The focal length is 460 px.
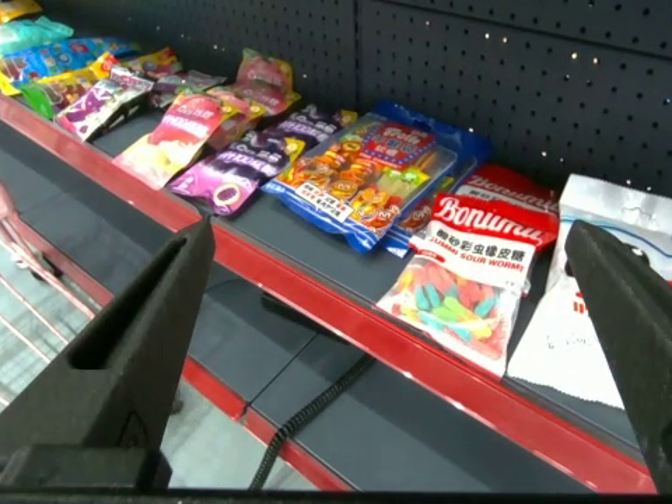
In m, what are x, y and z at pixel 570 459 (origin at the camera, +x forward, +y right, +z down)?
(0.356, 0.185, 0.163)

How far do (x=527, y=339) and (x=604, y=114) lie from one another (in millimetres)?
273

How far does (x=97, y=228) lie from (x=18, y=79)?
43.4cm

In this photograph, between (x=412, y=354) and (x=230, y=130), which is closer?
(x=412, y=354)

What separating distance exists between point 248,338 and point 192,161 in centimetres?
41.1

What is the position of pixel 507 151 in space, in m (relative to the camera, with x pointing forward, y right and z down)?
(0.577, 0.219, -0.126)

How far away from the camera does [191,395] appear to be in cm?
94.5

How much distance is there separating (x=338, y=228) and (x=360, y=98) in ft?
0.940

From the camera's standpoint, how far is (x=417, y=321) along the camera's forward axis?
406mm

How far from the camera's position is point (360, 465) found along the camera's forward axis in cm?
74.6

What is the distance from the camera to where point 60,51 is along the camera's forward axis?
0.854 m

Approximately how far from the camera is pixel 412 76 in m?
0.601

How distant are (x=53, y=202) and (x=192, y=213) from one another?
87.5 centimetres

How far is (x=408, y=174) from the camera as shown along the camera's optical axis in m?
0.523

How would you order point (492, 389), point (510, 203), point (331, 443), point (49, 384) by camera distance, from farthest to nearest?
point (331, 443) > point (510, 203) > point (492, 389) > point (49, 384)

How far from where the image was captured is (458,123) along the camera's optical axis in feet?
1.977

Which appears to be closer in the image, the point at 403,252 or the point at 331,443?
the point at 403,252

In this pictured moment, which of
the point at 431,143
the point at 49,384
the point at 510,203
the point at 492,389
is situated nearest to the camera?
the point at 49,384

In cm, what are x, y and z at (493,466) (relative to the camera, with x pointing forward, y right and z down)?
(72.3, 25.1, 34.1)

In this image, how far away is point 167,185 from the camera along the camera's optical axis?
0.598m

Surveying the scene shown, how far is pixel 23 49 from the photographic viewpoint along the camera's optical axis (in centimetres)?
83.8

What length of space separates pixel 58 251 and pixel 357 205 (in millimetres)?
931

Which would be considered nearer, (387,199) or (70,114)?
(387,199)
